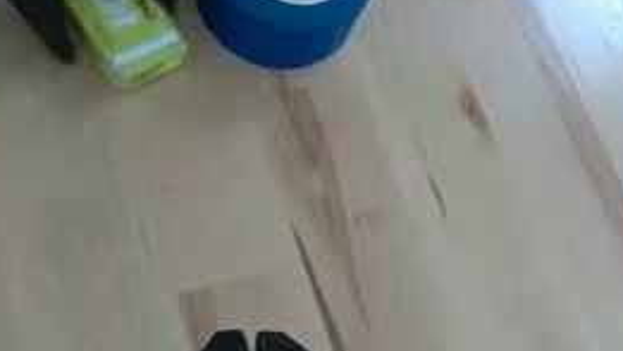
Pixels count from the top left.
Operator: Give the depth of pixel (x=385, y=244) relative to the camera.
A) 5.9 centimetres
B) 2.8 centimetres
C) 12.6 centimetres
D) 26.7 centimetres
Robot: D)
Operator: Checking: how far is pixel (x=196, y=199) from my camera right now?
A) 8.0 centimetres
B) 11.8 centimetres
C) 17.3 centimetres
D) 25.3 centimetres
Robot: D)
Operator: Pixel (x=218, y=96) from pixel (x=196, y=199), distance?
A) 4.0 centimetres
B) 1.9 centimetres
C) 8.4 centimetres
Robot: A)
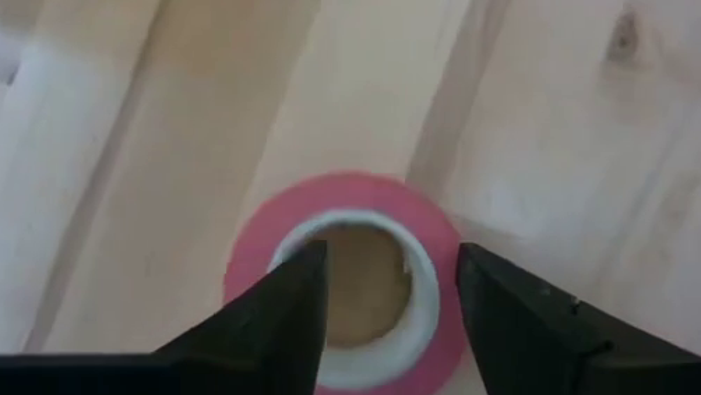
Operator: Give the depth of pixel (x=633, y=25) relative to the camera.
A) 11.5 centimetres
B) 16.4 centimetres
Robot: B)
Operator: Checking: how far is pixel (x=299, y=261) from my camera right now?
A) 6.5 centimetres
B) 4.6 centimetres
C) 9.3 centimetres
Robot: C)
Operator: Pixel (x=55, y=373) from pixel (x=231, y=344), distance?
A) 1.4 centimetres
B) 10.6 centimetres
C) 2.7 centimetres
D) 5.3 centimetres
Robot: C)
